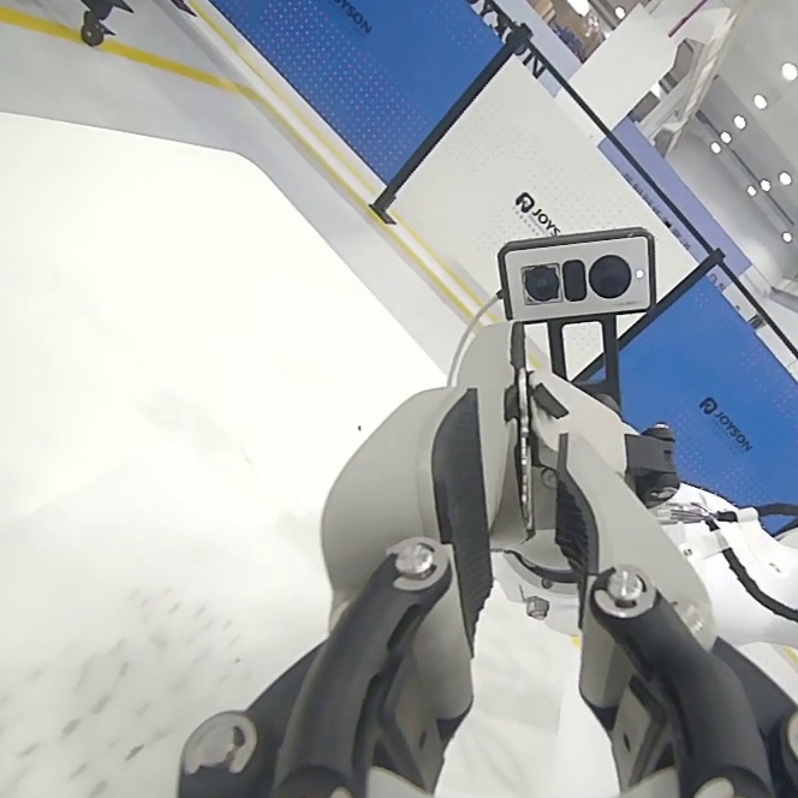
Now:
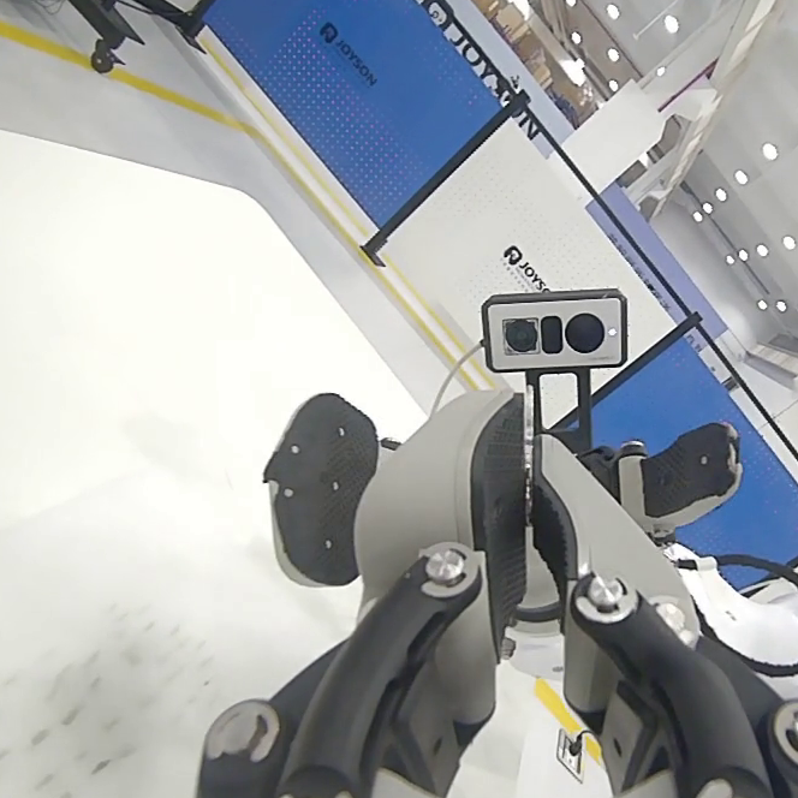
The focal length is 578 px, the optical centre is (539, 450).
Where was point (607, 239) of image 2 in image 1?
[622, 178]
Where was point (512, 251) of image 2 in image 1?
[524, 198]
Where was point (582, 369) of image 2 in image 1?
[606, 316]
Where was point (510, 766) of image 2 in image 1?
[549, 719]
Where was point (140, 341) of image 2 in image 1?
[142, 319]
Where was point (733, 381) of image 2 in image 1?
[760, 319]
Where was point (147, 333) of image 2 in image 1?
[149, 310]
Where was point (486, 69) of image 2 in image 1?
[485, 5]
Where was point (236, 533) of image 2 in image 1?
[259, 508]
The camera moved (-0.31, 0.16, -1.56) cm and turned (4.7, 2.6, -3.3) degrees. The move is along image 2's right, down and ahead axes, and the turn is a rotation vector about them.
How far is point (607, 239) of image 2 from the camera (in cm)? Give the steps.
Match in image 1: (622, 178)
Lens distortion: small
With the camera's turn undone = (622, 178) rotated by (-4.7, -2.6, 3.3) degrees = (607, 239)
Disparity in x = 607 - 607 = 0 px, too small to triangulate
Estimated depth ≈ 292.1 cm
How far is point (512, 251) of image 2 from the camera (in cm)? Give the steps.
Match in image 1: (524, 198)
Lens distortion: small
With the camera's turn undone = (524, 198) rotated by (-4.7, -2.6, 3.3) degrees = (511, 251)
Disparity in x = 511 - 512 = -1 px, too small to triangulate
Estimated depth ≈ 298.2 cm
